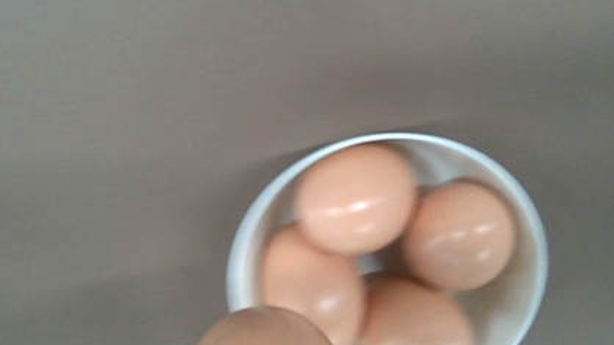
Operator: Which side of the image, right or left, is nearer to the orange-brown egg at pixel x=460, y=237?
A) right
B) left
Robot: A)
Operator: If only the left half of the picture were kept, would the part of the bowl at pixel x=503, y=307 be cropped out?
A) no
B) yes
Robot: B)
